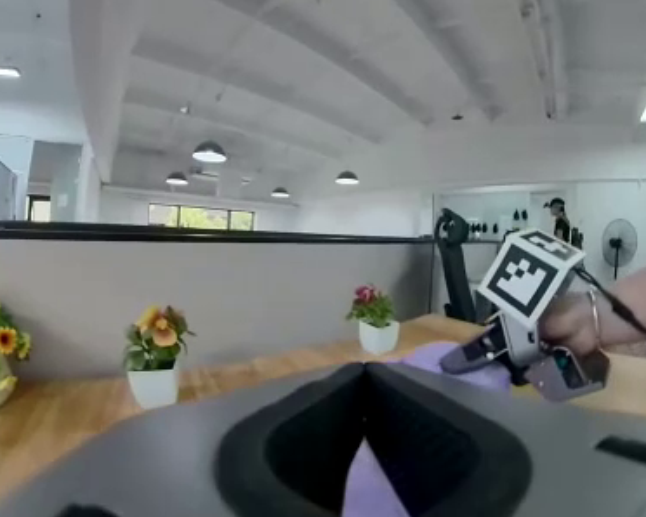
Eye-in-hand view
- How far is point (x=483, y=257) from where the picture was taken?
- Point (x=483, y=257) is at a depth of 202.9 cm.
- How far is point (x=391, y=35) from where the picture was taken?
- Point (x=391, y=35) is at a depth of 270.0 cm.
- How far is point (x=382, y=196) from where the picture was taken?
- Point (x=382, y=196) is at a depth of 608.6 cm.
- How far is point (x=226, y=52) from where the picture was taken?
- Point (x=226, y=52) is at a depth of 313.4 cm.
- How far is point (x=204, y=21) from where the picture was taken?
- Point (x=204, y=21) is at a depth of 247.1 cm.
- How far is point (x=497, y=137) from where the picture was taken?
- Point (x=497, y=137) is at a depth of 430.6 cm.
